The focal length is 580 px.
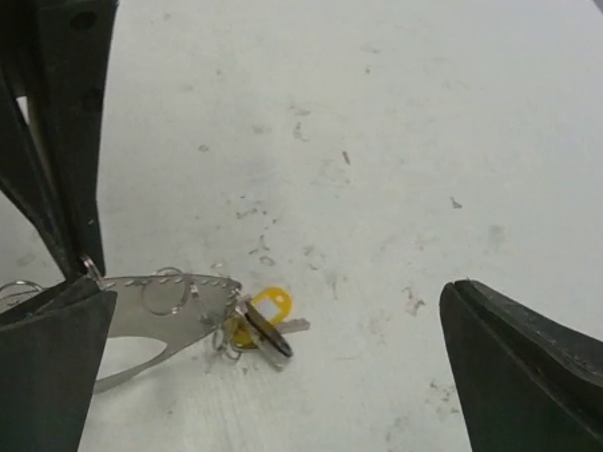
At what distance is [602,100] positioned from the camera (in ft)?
1.827

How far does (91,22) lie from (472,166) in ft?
1.234

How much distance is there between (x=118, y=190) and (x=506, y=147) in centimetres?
32.0

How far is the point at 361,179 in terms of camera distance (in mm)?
446

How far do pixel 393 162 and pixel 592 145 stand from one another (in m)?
0.199

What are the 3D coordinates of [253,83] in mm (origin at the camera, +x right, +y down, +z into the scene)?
(-39, -115, 469)

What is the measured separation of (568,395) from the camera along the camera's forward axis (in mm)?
87

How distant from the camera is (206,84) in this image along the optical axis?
45.7cm

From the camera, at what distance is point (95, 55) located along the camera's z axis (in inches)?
6.70

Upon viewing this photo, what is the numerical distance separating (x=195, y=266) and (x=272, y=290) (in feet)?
0.173

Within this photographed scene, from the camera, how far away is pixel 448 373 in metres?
0.386

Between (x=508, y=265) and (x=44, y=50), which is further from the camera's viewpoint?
(x=508, y=265)

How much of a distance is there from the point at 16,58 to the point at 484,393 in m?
0.162

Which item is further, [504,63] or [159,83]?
[504,63]

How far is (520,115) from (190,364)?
363 millimetres

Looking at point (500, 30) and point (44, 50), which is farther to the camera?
point (500, 30)

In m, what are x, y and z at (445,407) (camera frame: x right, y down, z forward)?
(0.092, 0.116, 0.375)

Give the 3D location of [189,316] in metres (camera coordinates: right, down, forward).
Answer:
(-0.054, 0.043, 0.277)

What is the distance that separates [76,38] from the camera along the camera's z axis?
0.162 m

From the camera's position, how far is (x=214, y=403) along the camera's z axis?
1.126 feet

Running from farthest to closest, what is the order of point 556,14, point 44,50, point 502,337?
point 556,14
point 44,50
point 502,337

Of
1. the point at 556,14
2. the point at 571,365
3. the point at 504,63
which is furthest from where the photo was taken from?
the point at 556,14

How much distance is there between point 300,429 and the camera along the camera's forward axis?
34.7 cm
